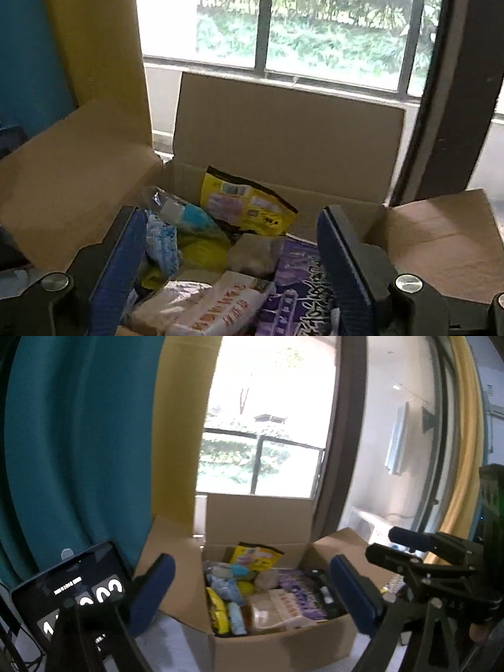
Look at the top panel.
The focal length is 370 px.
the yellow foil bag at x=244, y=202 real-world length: 4.2 inches
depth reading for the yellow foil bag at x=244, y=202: 15.4 inches
